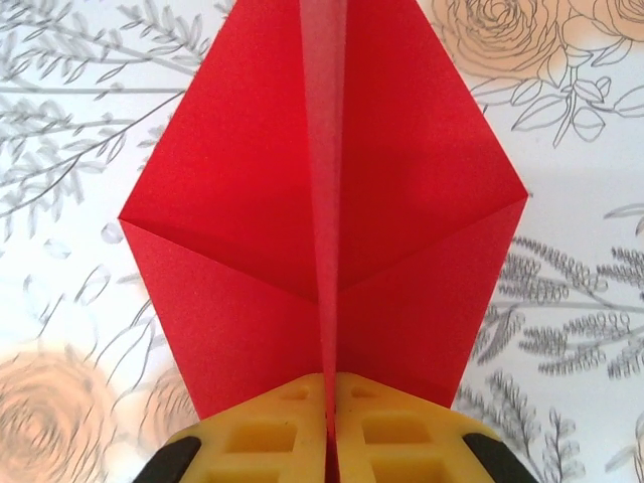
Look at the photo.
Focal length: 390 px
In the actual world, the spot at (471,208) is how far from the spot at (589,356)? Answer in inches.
2.0
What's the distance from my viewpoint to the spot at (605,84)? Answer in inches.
4.4
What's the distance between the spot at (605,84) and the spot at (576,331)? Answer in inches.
2.8
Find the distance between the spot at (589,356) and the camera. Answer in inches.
4.1
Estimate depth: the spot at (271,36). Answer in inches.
3.7
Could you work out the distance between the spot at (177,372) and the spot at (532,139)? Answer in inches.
4.6
